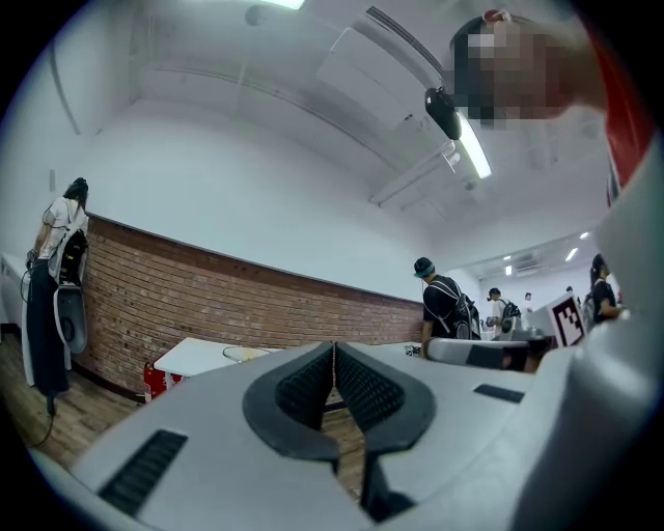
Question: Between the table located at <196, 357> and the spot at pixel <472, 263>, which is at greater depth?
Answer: the spot at pixel <472, 263>

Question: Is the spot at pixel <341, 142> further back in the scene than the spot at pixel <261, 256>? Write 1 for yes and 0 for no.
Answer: 1

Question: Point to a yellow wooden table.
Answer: not visible

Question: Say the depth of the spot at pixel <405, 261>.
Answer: 8.1 feet

